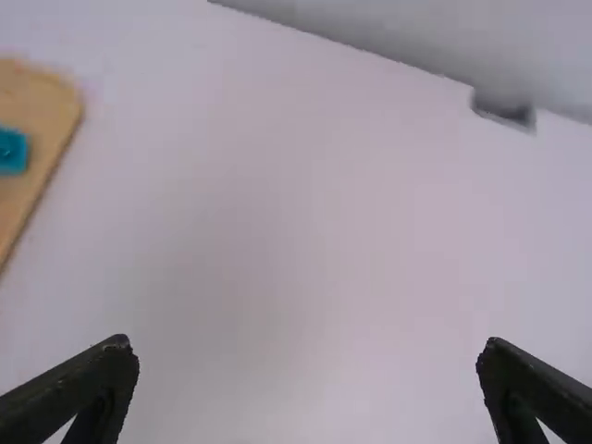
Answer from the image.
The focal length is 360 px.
Operator: What forward advance puts the fingertips level with the blue block?
Robot: 7.9 inches
Operator: right shift needed to reach the blue block? (Y/N)
Robot: N
